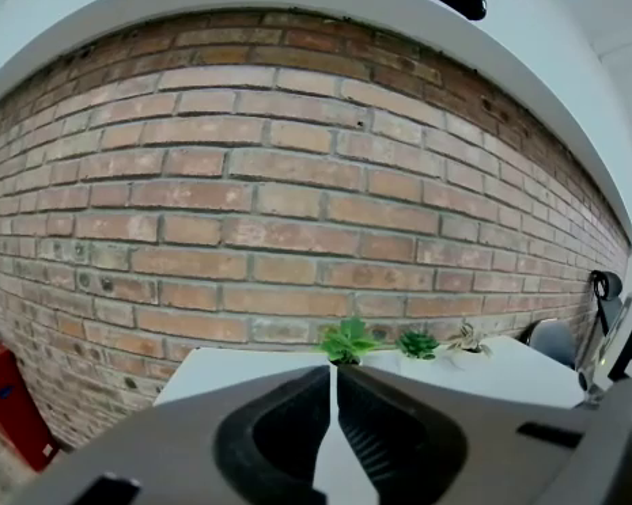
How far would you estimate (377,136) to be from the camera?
1.135 feet

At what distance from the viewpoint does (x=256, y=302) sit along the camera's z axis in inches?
13.65

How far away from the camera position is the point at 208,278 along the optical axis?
33.5 centimetres

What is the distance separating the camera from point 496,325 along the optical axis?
1.390 ft

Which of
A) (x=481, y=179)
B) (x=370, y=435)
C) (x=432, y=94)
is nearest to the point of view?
(x=370, y=435)

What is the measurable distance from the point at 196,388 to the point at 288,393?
261mm

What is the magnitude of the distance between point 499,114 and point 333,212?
0.542 m

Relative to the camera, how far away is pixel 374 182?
352 millimetres

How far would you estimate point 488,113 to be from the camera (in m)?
0.367

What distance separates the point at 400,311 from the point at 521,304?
0.445m

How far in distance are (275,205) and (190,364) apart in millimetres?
300

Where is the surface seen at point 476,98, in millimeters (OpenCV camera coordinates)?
(385, -394, 360)

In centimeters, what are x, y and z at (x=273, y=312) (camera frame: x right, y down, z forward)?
(-7.6, 10.7, 35.2)

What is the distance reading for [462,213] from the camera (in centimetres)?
38.0

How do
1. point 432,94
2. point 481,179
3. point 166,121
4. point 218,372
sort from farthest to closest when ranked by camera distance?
point 481,179
point 432,94
point 166,121
point 218,372

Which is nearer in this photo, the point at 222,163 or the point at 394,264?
the point at 222,163

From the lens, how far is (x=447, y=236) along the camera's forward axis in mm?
379

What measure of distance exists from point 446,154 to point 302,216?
1.081 feet

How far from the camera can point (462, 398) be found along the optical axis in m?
0.057

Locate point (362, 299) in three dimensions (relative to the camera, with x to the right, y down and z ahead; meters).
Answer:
(0.086, 0.087, 0.368)

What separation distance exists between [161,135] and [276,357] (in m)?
0.456

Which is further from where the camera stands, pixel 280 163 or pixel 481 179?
pixel 481 179

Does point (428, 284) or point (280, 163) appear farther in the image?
point (428, 284)
